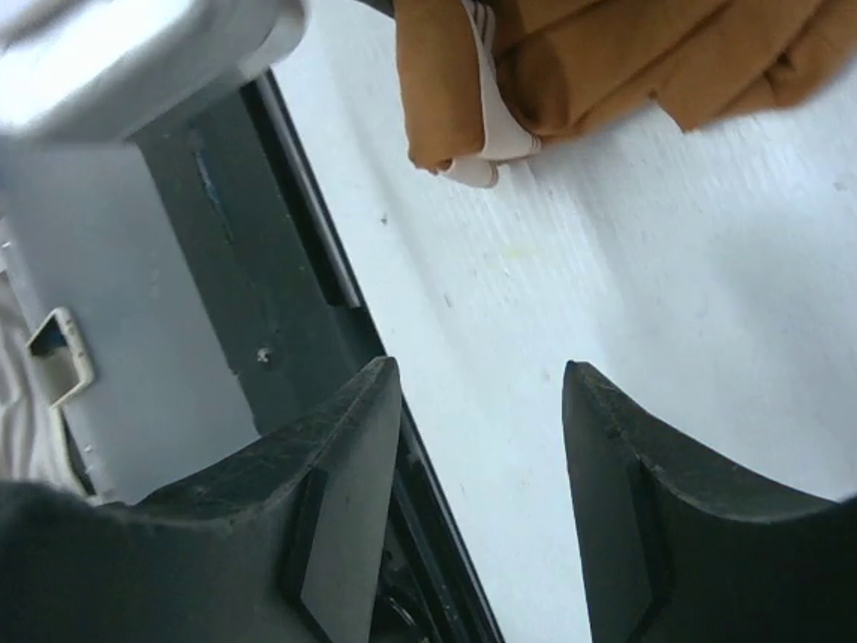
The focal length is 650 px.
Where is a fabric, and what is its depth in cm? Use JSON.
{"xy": [709, 26], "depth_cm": 17.4}
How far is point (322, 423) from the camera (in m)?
0.104
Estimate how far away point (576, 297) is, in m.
0.247
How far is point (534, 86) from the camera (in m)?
0.215
